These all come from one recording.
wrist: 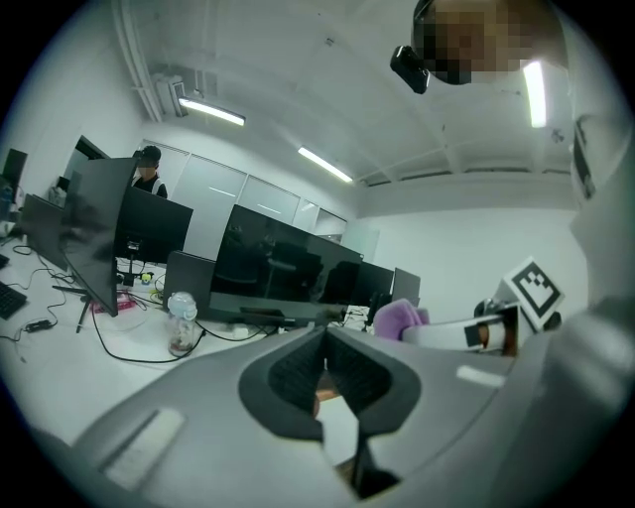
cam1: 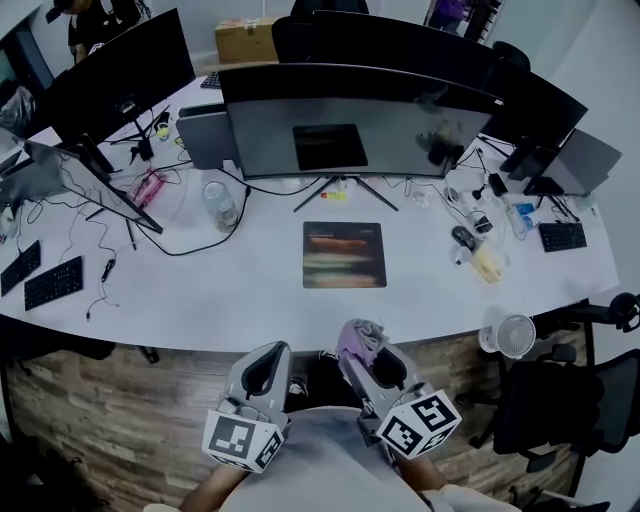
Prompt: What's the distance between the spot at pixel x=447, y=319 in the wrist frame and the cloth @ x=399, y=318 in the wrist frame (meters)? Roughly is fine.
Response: 2.8 metres

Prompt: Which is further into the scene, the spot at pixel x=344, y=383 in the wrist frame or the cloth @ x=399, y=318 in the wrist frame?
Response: the cloth @ x=399, y=318 in the wrist frame

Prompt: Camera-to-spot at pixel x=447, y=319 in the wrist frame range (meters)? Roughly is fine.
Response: 1.9 metres

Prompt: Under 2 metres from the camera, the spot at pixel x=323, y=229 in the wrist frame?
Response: no

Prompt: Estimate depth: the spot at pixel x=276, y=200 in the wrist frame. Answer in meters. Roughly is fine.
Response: 3.0 metres

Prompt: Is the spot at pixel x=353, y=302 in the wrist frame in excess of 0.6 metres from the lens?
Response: yes

